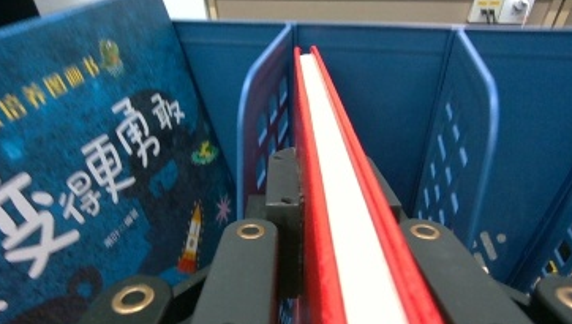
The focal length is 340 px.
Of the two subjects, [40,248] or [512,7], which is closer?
[40,248]

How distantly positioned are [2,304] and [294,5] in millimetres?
1261

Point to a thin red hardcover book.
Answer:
(340, 226)

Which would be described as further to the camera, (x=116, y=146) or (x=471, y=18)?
(x=471, y=18)

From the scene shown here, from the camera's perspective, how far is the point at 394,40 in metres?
0.173

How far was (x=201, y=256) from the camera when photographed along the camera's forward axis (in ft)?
0.726

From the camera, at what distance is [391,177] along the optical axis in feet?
0.731

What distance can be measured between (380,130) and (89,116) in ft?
0.498

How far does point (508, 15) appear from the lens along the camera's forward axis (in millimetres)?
1075

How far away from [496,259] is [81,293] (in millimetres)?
260

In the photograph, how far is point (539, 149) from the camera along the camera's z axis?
0.622 ft

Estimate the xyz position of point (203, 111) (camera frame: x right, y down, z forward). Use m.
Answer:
(-0.054, -0.033, 0.222)

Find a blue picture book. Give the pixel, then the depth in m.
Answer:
(71, 173), 0.138 m

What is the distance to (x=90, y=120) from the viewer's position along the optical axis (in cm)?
14.5

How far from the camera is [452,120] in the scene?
5.98 inches

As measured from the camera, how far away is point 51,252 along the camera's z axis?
0.130m

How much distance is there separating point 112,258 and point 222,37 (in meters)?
0.128

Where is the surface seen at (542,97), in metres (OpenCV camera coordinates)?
(0.131, -0.033, 0.173)

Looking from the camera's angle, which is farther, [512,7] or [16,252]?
[512,7]
